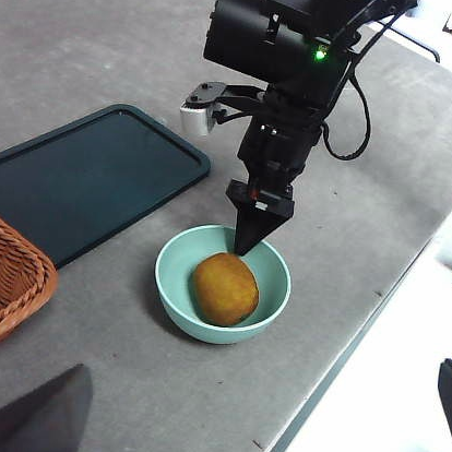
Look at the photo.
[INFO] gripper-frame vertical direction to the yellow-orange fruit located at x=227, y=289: Down
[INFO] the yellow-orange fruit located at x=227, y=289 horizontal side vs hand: Left
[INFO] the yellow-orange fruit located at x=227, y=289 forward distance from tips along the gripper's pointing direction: 29.7 cm
